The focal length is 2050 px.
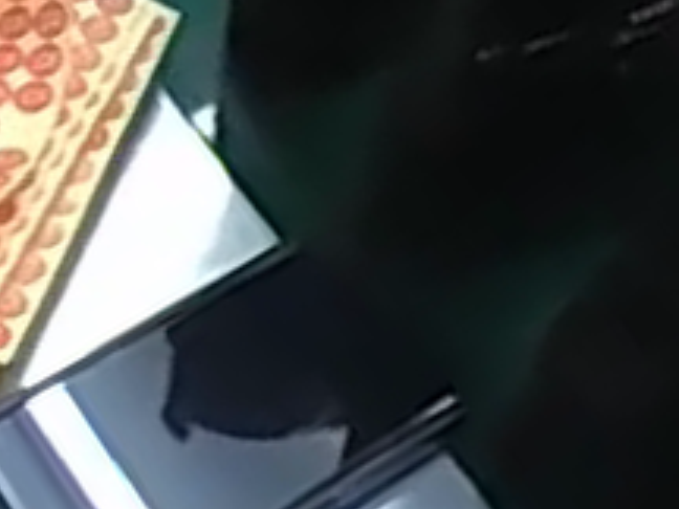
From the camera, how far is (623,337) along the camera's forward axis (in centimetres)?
60.1

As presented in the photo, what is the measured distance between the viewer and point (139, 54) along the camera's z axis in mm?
661

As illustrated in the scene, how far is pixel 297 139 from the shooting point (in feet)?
2.46

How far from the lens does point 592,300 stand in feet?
1.97

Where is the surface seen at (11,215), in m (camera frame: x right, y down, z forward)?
(-0.097, -0.012, 0.605)

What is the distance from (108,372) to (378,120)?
0.23m

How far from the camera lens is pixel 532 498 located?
2.065 ft

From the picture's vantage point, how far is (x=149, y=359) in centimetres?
88.6

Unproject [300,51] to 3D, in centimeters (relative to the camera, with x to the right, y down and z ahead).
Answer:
(-1.4, -7.2, 72.6)

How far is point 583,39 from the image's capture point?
0.59 m

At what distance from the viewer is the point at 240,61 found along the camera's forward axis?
742mm

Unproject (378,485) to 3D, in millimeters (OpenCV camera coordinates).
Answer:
(11, 66, 591)

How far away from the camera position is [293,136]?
74.9 cm
